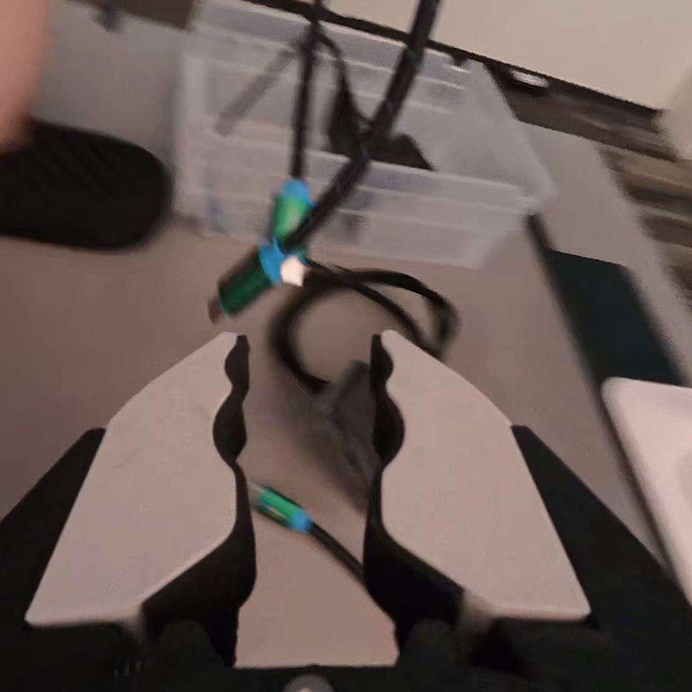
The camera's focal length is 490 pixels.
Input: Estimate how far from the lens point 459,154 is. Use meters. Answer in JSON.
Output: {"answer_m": 0.541}
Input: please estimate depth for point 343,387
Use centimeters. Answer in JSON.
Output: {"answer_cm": 27.6}
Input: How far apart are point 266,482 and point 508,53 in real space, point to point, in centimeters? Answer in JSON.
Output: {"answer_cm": 316.2}
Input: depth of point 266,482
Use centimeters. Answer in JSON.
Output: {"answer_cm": 30.3}
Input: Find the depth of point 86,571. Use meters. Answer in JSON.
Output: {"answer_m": 0.064}
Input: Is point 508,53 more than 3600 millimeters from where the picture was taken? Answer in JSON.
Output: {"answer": false}
